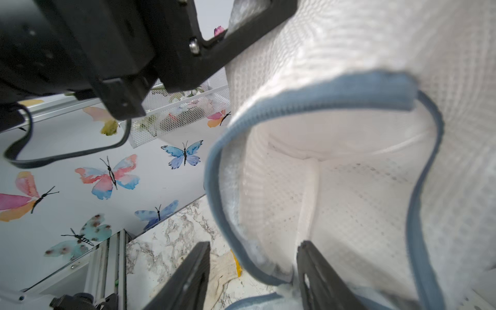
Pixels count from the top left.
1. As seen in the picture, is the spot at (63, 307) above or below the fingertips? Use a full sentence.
In the picture, the spot at (63, 307) is below the fingertips.
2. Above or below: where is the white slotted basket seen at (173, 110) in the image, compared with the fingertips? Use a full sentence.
In the image, the white slotted basket seen at (173, 110) is above the fingertips.
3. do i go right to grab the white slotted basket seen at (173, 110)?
No.
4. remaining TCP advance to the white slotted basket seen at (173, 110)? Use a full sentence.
The axial distance from the jaws to the white slotted basket seen at (173, 110) is 338mm.
